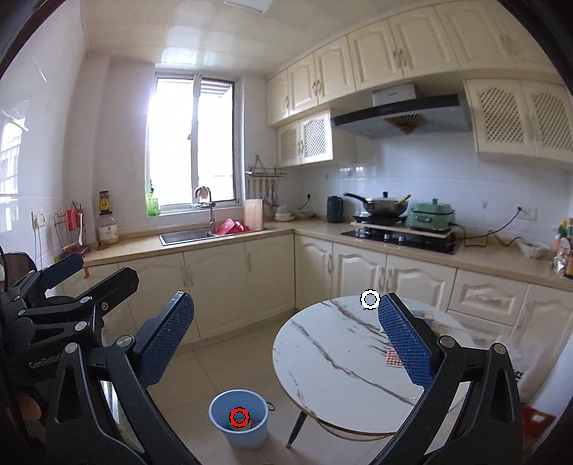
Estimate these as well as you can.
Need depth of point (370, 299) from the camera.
0.75 m
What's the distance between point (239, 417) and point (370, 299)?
0.84 m
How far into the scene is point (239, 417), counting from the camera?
0.77 m
